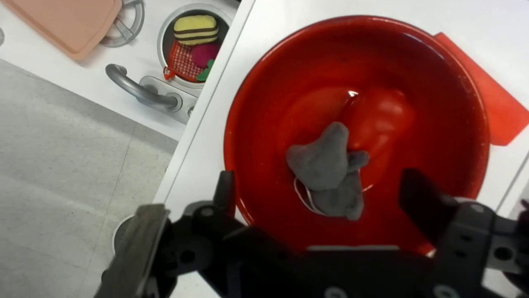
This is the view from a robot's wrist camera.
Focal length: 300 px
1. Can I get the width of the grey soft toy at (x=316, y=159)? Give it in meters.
0.041 m
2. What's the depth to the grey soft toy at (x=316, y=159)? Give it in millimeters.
210 mm
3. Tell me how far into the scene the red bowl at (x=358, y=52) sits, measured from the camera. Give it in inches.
8.0 in
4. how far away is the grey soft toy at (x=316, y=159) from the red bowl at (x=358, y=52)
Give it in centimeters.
7.8 cm
